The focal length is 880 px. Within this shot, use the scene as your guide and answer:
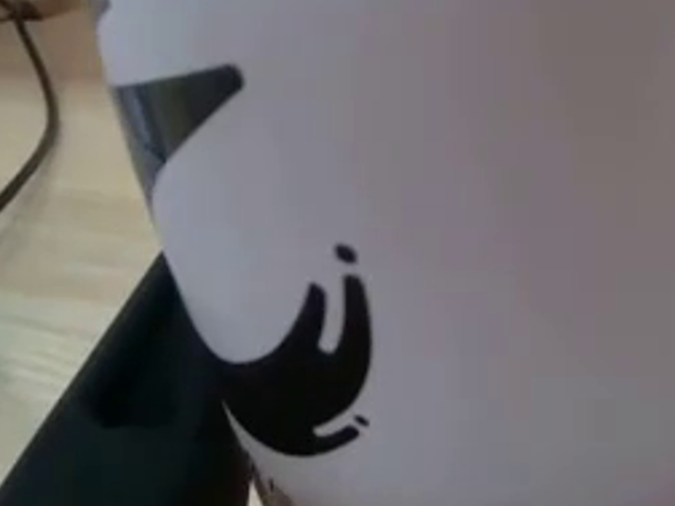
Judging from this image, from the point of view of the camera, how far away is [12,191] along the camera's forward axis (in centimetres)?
37.3

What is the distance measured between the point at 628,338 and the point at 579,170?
0.042ft

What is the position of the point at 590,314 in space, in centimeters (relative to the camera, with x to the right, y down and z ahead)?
(1.6, 0.4, 5.5)

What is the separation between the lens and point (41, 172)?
391 millimetres

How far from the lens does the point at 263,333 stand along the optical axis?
6.8 cm

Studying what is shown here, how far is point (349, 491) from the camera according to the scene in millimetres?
73

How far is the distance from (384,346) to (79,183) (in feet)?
1.11

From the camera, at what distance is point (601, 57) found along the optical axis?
0.05 metres

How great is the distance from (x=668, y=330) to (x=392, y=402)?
0.80 inches

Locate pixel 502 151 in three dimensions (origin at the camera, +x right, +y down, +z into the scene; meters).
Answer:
(0.010, -0.006, 0.050)

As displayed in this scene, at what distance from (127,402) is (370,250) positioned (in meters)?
0.04

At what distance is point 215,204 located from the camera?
0.06m

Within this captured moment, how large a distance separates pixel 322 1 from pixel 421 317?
0.02m

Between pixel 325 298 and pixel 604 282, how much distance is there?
0.063ft

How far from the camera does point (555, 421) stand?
0.06 m

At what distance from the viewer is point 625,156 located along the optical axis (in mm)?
49

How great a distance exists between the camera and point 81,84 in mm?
460

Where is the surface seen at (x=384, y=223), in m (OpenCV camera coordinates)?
(0.003, -0.002, 0.056)
